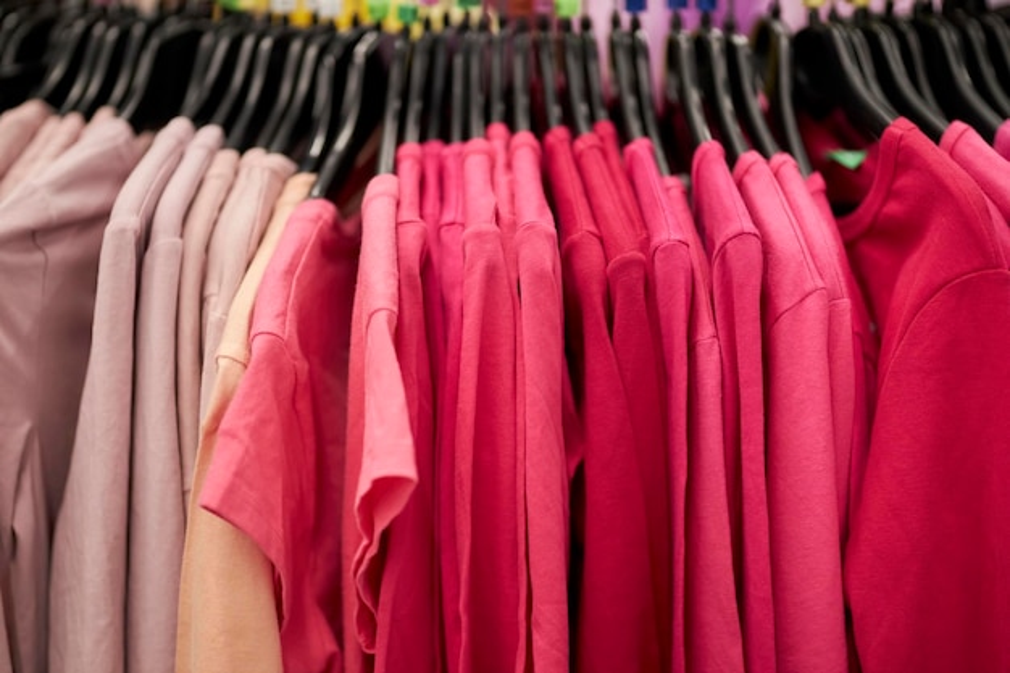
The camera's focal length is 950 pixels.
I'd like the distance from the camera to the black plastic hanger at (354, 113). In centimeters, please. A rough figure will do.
It's about 93 centimetres away.
